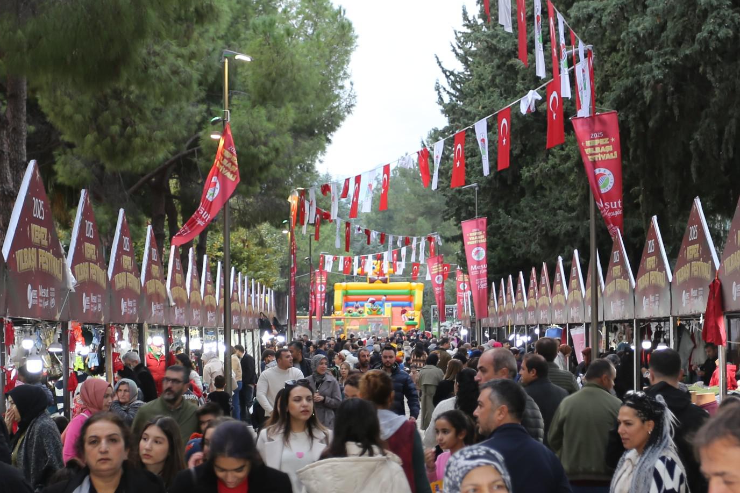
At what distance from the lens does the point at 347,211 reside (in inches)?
1317

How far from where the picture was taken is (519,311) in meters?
40.7

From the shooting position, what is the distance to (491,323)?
48972 mm

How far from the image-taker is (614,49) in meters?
28.5

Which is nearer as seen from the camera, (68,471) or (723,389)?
(68,471)

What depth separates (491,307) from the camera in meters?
47.7

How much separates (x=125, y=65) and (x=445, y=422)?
8.62 m

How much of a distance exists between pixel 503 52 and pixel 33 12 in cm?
2551

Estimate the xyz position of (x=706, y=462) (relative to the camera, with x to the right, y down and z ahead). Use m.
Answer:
(0.79, 0.50, 3.11)

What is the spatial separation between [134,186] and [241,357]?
1342 cm

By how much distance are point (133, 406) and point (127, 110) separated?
1904 centimetres

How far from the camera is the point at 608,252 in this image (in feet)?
120

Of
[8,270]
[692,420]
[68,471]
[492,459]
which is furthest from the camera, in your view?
[8,270]

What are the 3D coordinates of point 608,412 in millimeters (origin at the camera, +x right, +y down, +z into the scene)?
(1608, 1120, 9007)

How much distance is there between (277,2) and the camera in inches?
1714

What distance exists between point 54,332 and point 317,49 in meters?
24.2

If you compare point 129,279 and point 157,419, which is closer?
point 157,419

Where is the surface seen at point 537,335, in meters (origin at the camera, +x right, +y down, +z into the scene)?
(4.83, 2.56, 38.71)

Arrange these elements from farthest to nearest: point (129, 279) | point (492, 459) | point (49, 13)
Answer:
point (129, 279) → point (49, 13) → point (492, 459)

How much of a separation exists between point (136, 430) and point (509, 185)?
119 ft

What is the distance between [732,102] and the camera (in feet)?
87.2

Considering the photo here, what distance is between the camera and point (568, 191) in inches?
1532
